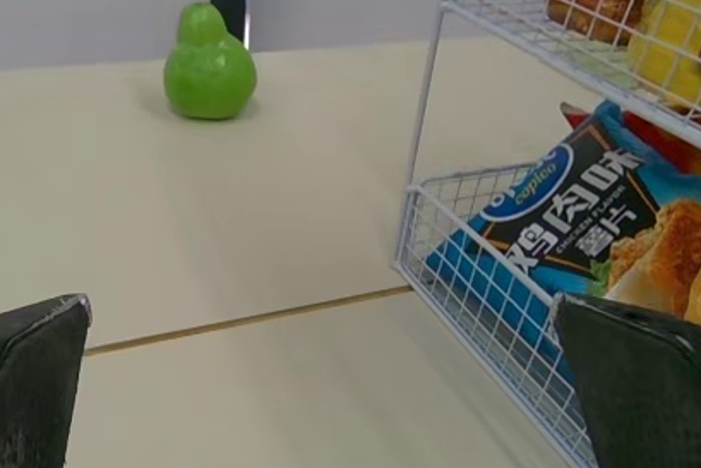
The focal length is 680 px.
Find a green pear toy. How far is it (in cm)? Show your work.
Position in the image: (208, 66)
Edge pixels: (210, 4), (210, 119)
Size in pixels = 119 - 4 = 115 px
Physical size ≈ 8.8 cm
Distance = focal length * physical size / size in pixels = 680 * 8.8 / 115 = 52.0 cm
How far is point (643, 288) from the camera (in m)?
0.265
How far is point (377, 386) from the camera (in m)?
0.316
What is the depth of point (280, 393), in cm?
30.8
